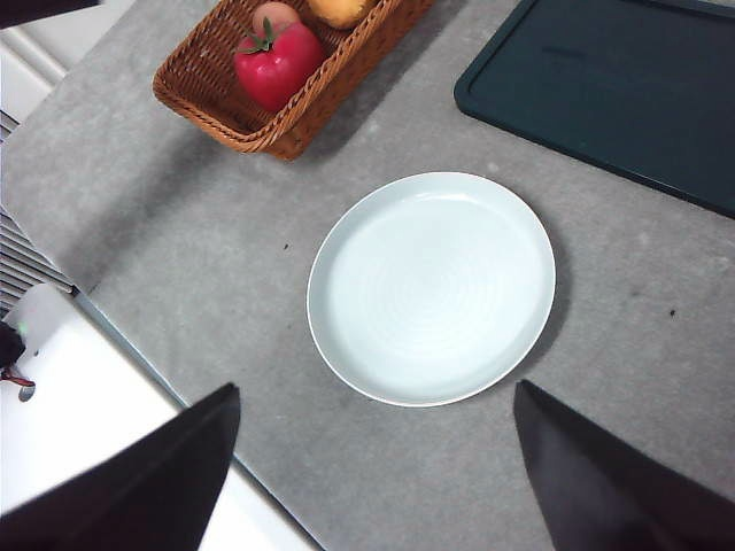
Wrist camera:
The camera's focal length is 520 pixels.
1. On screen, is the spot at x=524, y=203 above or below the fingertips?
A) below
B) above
B
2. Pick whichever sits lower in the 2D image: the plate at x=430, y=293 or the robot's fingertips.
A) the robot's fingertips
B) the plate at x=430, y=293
A
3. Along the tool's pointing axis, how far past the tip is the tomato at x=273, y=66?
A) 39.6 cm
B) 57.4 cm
A
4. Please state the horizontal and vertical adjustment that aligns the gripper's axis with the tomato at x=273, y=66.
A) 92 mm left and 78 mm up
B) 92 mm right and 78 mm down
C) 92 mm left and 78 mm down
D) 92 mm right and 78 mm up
A
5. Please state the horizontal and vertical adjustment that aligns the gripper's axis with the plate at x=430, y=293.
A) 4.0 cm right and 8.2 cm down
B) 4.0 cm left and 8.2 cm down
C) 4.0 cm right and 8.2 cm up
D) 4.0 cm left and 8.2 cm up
A
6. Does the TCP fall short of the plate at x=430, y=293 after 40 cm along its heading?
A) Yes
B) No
B
